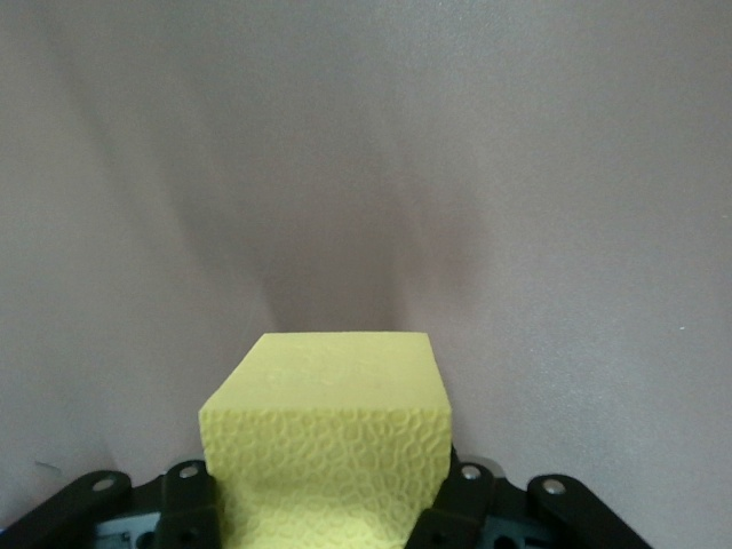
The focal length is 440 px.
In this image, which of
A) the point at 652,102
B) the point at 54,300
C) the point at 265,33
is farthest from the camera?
the point at 54,300

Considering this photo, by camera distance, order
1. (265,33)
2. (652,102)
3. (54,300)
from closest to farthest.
1. (652,102)
2. (265,33)
3. (54,300)

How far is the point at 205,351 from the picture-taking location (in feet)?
0.798

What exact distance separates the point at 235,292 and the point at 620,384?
0.193 meters

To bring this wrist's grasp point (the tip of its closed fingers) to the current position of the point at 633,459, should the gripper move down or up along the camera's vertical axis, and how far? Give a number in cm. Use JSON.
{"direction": "down", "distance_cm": 2.3}

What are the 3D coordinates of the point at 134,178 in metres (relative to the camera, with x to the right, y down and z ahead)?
(-0.123, -0.052, 0.230)

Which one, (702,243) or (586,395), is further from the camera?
(586,395)

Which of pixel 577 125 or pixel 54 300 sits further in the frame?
pixel 54 300

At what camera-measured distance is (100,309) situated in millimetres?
252

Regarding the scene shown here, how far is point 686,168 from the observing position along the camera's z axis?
0.178 m

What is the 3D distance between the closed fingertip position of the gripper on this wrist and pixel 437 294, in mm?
84

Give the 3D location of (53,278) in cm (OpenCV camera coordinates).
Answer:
(-18.3, 0.0, 25.4)

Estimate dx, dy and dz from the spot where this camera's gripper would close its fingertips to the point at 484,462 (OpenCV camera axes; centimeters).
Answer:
(6.8, 3.0, 5.7)

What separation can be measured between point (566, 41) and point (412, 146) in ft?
0.243

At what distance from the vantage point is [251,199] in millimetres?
219

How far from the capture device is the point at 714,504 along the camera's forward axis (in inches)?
8.09

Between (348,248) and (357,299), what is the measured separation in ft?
0.083

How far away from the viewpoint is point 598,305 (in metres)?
0.197

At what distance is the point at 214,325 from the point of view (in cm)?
23.8

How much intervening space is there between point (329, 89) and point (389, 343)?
0.402ft

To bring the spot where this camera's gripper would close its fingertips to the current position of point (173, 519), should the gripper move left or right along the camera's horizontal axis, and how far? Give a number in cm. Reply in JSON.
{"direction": "left", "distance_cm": 2.9}

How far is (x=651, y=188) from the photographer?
0.597 feet

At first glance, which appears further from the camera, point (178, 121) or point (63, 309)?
point (63, 309)

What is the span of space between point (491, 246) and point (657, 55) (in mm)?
97

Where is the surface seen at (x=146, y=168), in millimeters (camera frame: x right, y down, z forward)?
(-115, -57, 227)

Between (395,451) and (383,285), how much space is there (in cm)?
11.6

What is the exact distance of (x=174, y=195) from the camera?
0.744 ft
